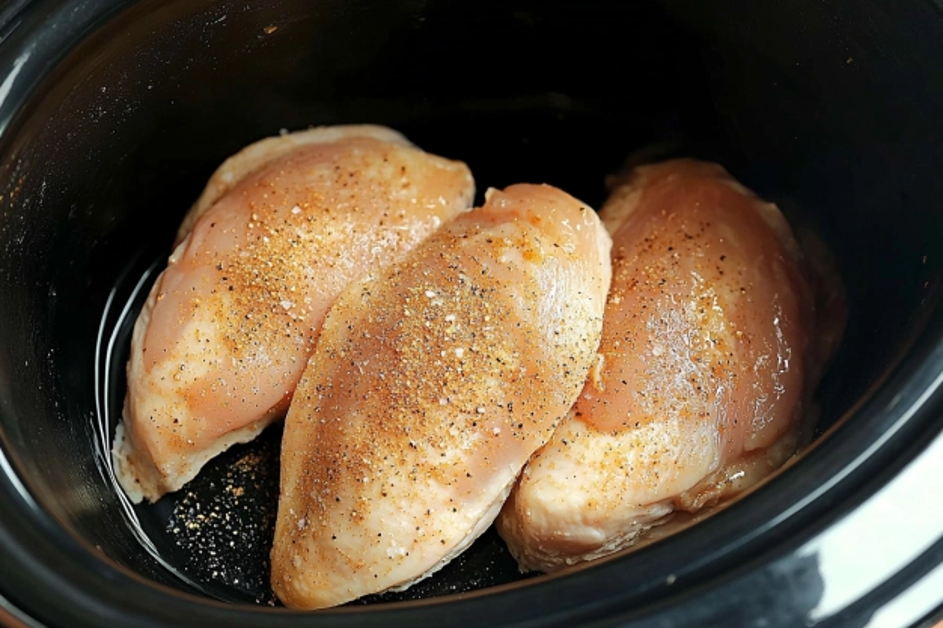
Q1. What is the longest measurement of the raw chicken breast near (437, 393)? Round it. Reply in plain English.
A1. It measures roughly 16 centimeters.

Q2. Quick check: the raw chicken breast near (437, 393) wider than 5.2 centimeters? Yes or no?
A2. Yes

Q3. Estimate how far from the lens the raw chicken breast near (437, 393) is. Round it. Reply in plain English.
A3. Looks like 44 centimeters.

